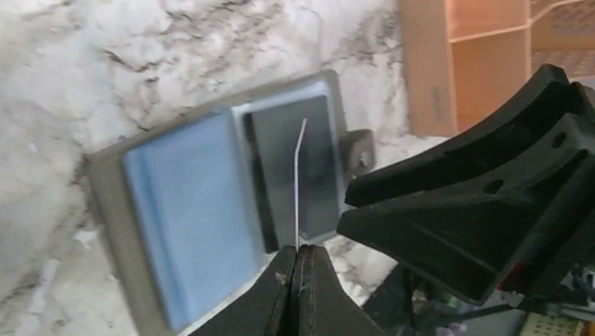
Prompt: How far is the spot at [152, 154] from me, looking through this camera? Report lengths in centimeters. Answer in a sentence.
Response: From where the picture was taken, the spot at [152, 154] is about 24.0 cm away.

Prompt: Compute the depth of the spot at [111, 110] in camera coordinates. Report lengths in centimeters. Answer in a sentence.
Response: The camera sees the spot at [111, 110] at a depth of 23.7 cm.

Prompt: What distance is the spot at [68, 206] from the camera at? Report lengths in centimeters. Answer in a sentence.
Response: The spot at [68, 206] has a depth from the camera of 22.4 cm.

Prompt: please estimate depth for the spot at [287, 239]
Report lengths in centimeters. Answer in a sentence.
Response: The camera sees the spot at [287, 239] at a depth of 31.9 cm.

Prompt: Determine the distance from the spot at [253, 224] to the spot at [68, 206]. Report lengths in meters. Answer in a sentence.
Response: The vector from the spot at [253, 224] to the spot at [68, 206] has a length of 0.105 m.

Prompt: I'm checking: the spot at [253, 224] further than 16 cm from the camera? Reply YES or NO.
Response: YES

